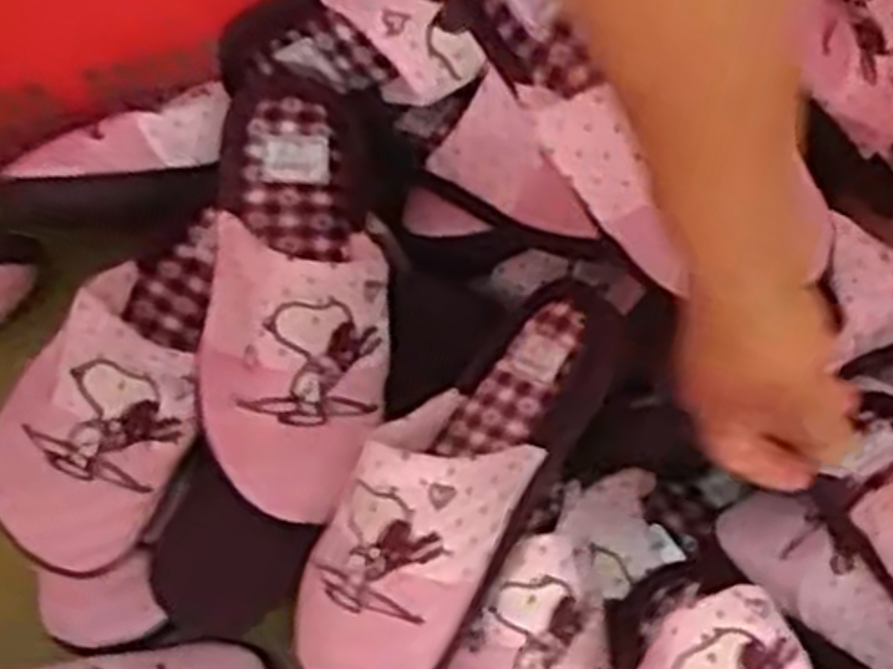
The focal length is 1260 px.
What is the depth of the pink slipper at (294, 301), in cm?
68.1
